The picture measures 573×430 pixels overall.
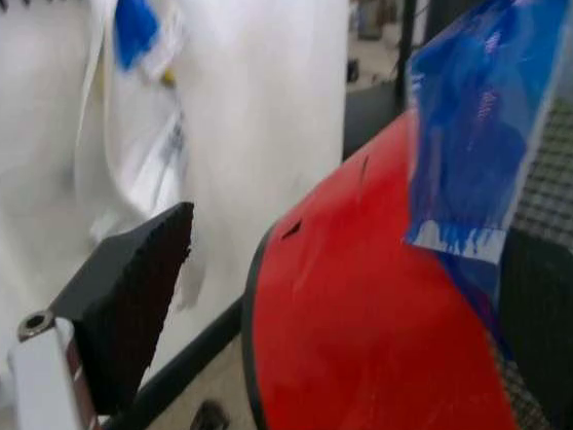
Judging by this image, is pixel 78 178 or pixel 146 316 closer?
pixel 146 316

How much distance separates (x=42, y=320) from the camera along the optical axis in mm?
72

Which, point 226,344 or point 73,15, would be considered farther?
point 226,344

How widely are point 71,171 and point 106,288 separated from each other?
27.1 centimetres

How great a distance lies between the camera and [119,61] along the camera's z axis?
29.8cm

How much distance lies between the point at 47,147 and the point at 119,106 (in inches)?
2.50

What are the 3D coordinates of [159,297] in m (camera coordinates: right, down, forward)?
(-0.039, 0.019, 0.104)

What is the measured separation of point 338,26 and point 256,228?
0.33m

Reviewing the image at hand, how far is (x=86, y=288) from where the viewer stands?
8.0 cm

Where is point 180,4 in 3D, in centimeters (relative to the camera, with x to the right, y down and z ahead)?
(-12.1, -17.9, 38.2)

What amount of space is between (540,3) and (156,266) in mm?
126

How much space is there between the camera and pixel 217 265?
0.52m

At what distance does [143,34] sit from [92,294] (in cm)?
28.6

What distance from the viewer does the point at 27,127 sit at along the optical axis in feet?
0.88

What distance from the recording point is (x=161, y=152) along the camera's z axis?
13.00 inches

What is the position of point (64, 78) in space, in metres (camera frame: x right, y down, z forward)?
(-0.188, -0.086, 0.284)

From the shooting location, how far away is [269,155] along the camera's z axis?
56.4 centimetres

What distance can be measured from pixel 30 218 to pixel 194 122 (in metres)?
0.20

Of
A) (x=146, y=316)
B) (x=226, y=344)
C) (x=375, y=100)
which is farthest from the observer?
(x=375, y=100)

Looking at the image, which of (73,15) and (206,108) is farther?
(206,108)

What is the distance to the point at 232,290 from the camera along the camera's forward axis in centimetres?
56.6

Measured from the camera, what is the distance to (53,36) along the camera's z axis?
27.3 cm

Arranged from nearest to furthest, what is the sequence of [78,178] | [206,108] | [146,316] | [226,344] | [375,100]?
[146,316], [78,178], [206,108], [226,344], [375,100]
